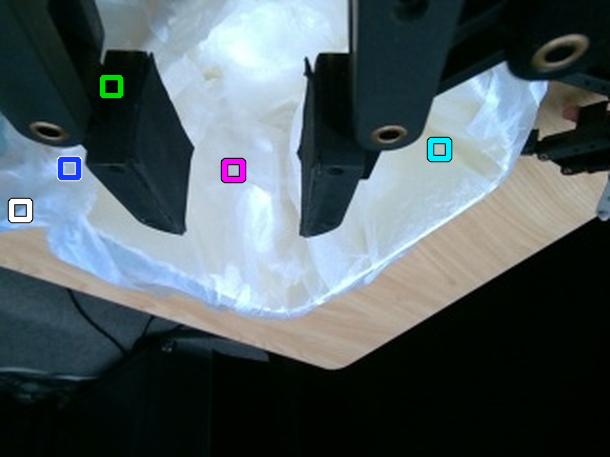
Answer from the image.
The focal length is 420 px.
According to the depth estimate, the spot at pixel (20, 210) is 13 centimeters from the camera.
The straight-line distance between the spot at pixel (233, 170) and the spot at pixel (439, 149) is 12 centimeters.
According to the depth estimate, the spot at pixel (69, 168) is 15 centimeters from the camera.
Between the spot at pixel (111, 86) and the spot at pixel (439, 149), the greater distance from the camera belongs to the spot at pixel (439, 149).
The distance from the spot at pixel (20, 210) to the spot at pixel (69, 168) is 2 centimeters.
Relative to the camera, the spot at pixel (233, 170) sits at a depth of 25 centimeters.
